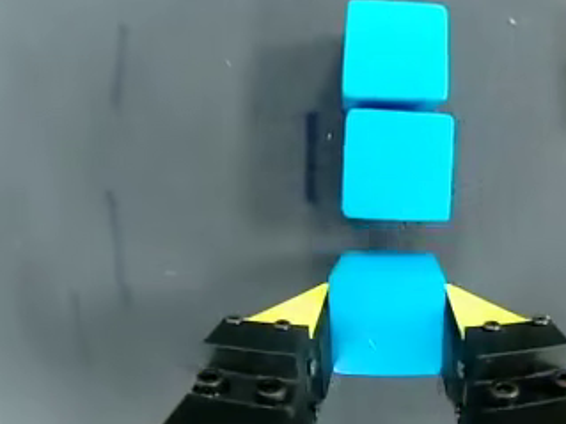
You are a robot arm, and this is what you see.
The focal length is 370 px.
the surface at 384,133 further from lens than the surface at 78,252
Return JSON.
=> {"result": false}
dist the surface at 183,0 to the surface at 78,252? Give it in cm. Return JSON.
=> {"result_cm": 11.7}
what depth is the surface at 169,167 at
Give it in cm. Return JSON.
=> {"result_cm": 14.1}
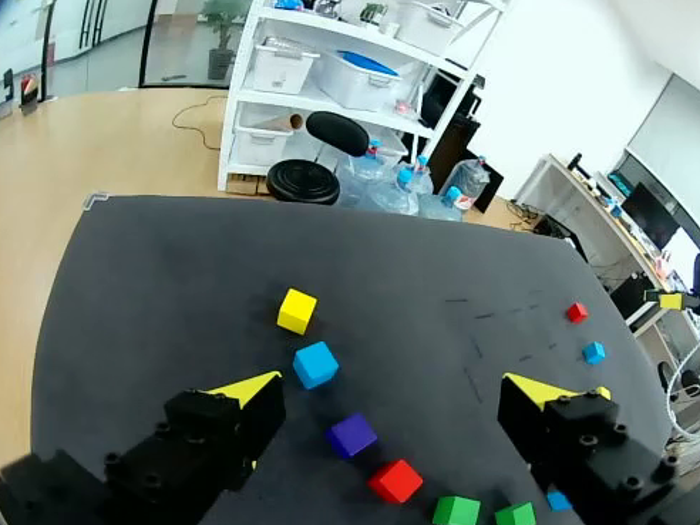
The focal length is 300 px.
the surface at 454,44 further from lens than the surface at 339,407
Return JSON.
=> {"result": true}
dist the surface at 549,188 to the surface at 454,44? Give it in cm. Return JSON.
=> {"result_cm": 180.0}
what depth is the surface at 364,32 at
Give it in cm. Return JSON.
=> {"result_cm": 106.0}
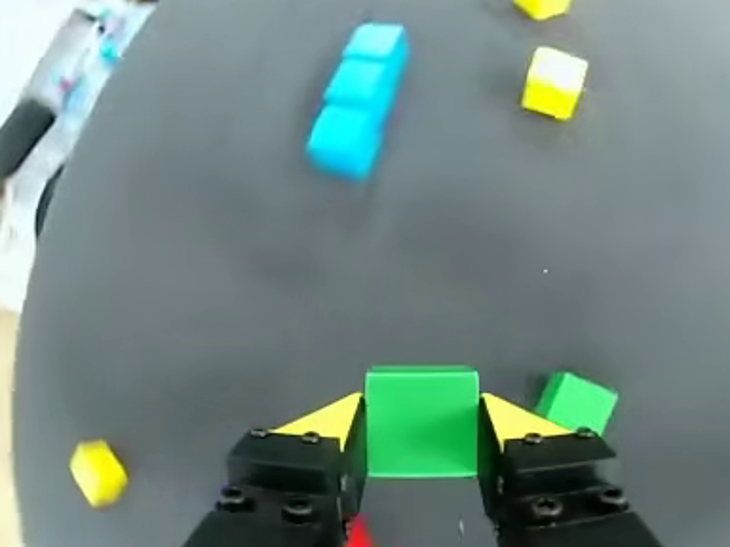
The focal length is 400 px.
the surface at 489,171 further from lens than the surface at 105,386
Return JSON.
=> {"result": false}
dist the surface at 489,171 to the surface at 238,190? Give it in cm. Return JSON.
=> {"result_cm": 16.5}
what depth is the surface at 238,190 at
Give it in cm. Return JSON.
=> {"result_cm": 26.1}
